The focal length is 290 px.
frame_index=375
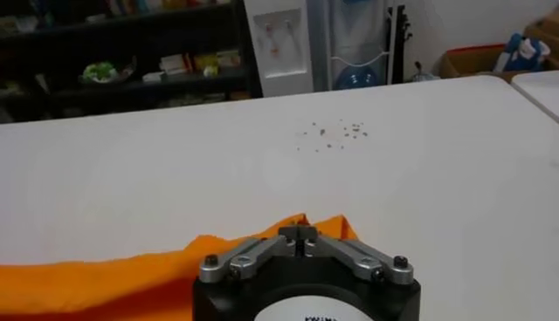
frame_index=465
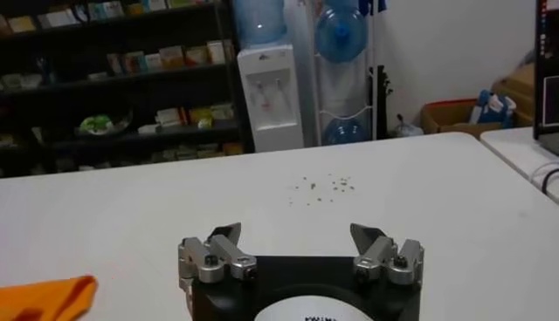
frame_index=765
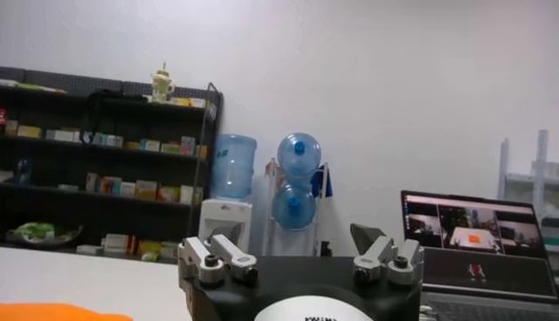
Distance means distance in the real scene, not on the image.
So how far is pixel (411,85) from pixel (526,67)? 35.9 inches.
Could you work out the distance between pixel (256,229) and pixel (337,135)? 36.1 inches.
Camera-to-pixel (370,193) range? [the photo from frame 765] 83.7 inches.
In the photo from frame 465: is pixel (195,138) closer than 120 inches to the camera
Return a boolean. True
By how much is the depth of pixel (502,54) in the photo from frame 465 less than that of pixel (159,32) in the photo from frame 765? 15.4 inches.
